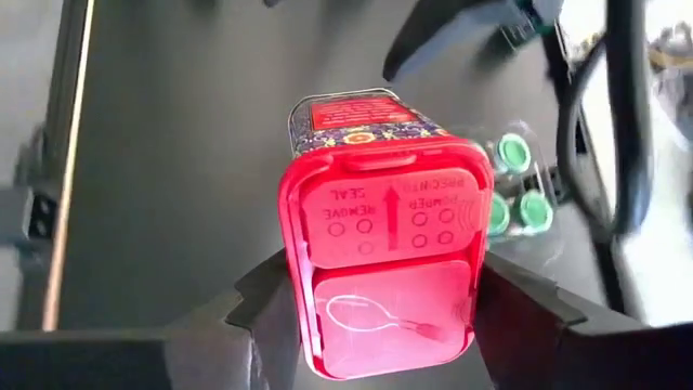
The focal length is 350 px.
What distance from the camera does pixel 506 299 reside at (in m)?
0.078

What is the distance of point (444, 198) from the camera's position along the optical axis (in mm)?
77

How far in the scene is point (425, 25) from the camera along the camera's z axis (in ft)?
0.721

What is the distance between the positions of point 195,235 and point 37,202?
5.30 inches

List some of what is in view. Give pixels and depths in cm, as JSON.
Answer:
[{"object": "red spice box", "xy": [379, 260], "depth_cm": 8.2}]

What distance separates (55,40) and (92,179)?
165 millimetres

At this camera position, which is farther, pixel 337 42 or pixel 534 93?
pixel 534 93

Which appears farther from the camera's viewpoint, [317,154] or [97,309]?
[97,309]

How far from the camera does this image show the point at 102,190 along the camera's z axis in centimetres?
35.3

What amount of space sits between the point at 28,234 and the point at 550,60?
817 millimetres

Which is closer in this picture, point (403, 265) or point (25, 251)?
point (403, 265)

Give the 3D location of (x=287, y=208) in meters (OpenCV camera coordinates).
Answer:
(-0.013, 0.003, 0.075)

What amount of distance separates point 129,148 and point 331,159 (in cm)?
38.2

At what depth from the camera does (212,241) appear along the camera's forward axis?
37.6 cm

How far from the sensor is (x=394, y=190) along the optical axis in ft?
0.244

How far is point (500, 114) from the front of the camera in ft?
1.938

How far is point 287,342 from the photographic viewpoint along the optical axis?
0.286ft

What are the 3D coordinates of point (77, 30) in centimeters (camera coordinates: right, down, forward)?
(-30.4, -18.5, 38.9)
